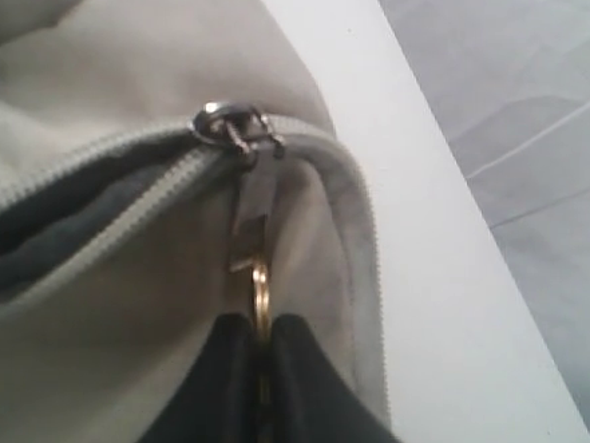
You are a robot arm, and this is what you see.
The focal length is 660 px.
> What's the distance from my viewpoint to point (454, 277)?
0.442 meters
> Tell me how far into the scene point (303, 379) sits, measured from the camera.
0.094 meters
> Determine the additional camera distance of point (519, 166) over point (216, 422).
0.470 meters
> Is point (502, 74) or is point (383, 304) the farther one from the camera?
point (502, 74)
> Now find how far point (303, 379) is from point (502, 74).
0.507 meters
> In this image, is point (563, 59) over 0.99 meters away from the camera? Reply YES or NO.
NO
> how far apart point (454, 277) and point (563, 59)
0.198 meters
